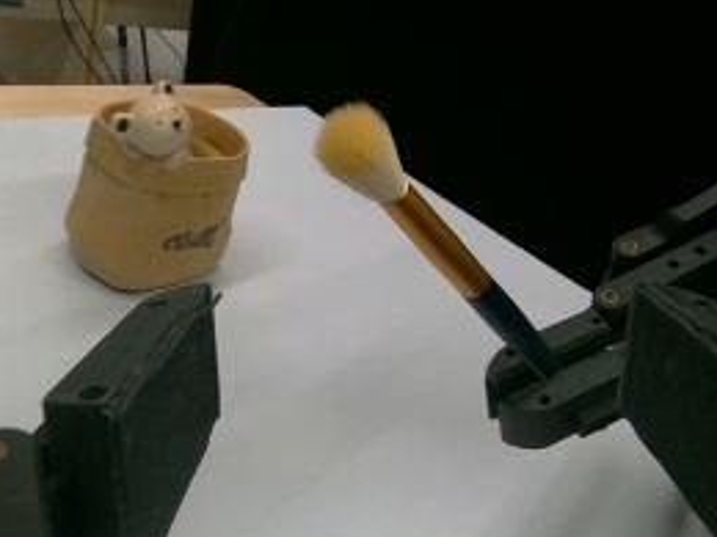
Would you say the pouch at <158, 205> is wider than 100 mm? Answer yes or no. No
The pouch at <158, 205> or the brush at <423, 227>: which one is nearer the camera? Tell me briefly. I'd say the brush.
